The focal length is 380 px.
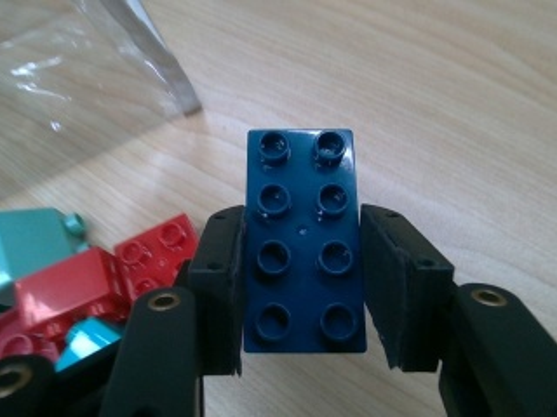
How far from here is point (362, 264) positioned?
0.321 ft

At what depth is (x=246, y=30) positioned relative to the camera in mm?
210

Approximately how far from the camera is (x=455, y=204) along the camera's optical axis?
16.4cm

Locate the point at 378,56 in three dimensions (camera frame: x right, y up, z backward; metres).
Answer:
(0.052, 0.079, -0.197)

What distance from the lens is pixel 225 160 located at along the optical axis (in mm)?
179

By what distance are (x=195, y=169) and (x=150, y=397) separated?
5.48 inches

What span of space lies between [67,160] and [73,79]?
0.052 m

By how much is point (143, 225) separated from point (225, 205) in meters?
0.038

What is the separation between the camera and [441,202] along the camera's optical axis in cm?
16.5

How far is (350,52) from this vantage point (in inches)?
7.85

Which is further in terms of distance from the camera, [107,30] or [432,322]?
[107,30]

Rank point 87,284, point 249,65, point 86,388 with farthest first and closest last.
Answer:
point 249,65, point 87,284, point 86,388

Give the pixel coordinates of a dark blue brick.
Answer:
(303,238)

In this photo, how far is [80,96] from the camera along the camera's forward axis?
20.0cm

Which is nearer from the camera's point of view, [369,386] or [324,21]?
[369,386]

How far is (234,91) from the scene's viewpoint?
19.5cm

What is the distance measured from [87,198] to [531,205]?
0.198 meters

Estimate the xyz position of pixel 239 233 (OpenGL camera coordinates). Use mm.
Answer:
(-9, -6, -89)
